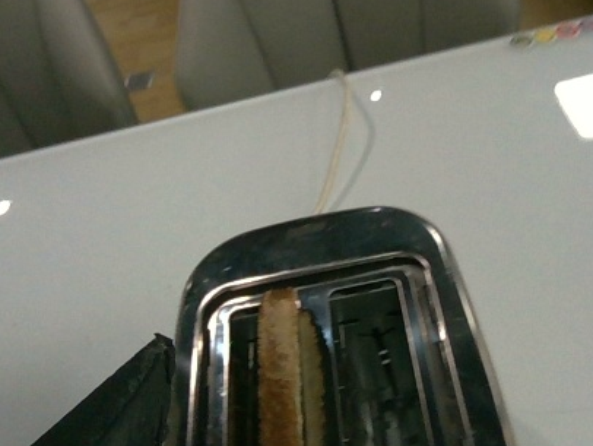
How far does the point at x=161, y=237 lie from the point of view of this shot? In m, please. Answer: Roughly 0.613 m.
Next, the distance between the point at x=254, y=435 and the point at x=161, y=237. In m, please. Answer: Estimated: 0.378 m.
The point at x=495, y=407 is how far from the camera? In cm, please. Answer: The camera is 24.1 cm from the point at x=495, y=407.
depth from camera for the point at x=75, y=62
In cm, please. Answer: 82.4 cm from the camera.
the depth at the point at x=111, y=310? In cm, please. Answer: It's roughly 56.6 cm from the lens.
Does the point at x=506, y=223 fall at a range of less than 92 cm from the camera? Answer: Yep
